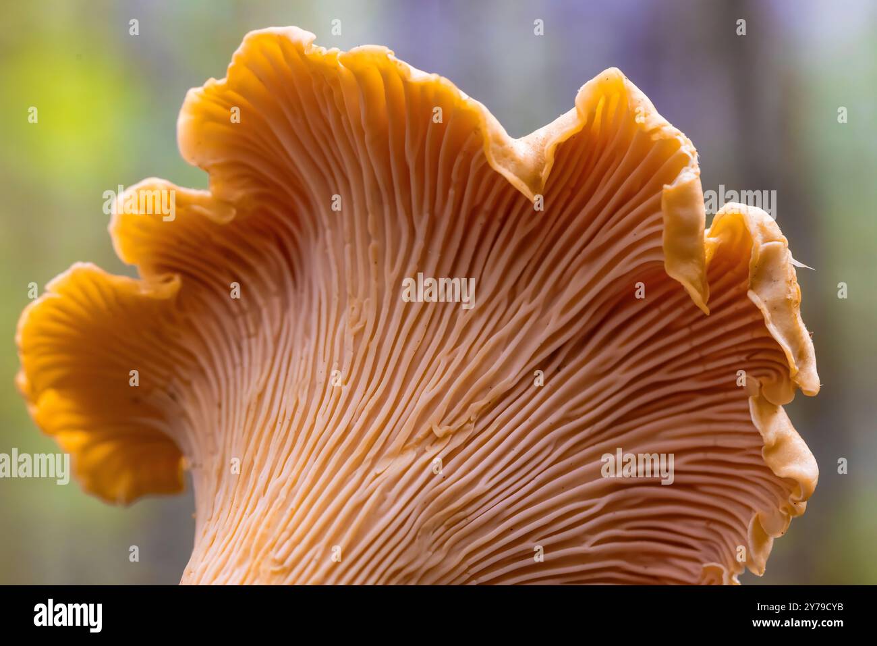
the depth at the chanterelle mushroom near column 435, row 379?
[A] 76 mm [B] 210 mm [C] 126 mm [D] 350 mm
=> [A]
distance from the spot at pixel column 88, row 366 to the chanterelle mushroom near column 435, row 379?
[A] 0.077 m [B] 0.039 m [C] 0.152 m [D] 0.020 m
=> [B]
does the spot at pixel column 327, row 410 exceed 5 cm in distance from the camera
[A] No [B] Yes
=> [B]
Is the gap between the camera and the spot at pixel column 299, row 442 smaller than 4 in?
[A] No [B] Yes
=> [B]
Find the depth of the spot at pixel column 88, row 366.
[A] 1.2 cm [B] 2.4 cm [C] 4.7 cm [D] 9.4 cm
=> [D]
